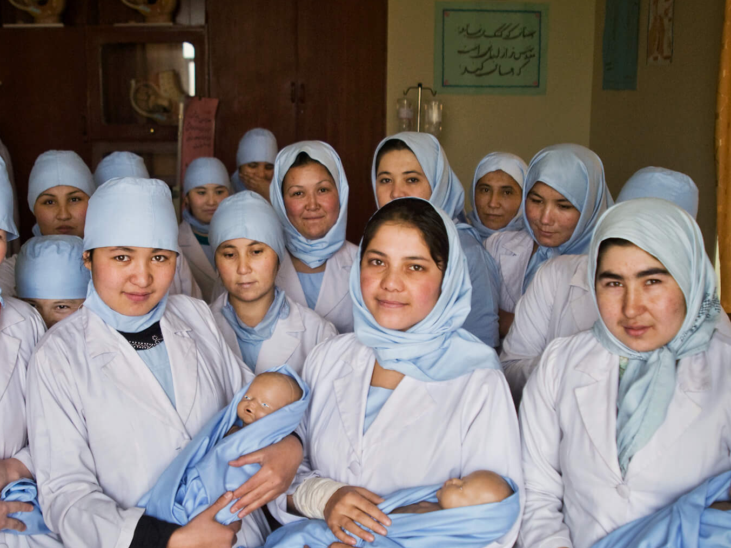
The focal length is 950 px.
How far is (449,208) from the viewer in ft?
10.9

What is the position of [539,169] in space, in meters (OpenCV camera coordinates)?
(0.56, -0.34, 3.17)

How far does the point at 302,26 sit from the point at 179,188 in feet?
4.57

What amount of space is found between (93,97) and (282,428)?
5.06 metres

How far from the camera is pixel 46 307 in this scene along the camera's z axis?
254 centimetres

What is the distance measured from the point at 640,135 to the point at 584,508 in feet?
14.3

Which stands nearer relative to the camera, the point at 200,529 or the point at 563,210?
the point at 200,529

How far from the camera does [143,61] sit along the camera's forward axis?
21.8 feet

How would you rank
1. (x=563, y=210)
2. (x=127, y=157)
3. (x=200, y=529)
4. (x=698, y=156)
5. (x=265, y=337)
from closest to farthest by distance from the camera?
(x=200, y=529)
(x=265, y=337)
(x=563, y=210)
(x=127, y=157)
(x=698, y=156)

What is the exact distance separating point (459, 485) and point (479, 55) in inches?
210

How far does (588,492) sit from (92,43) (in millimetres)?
5451

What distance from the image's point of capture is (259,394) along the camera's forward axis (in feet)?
6.30

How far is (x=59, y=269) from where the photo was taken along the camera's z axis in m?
2.53

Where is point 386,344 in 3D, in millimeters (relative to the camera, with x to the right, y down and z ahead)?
(43, 146, 1973)

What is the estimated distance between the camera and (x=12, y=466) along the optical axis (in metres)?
1.98

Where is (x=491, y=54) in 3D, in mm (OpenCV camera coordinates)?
(864, -1509, 6741)

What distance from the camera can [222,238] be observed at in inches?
103

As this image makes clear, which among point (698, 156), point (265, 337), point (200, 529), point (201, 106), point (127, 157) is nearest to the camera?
point (200, 529)

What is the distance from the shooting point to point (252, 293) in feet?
8.34

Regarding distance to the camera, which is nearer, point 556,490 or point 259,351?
point 556,490

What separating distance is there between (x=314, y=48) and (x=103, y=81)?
1464 mm

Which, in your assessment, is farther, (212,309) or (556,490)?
(212,309)

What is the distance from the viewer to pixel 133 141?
6566mm
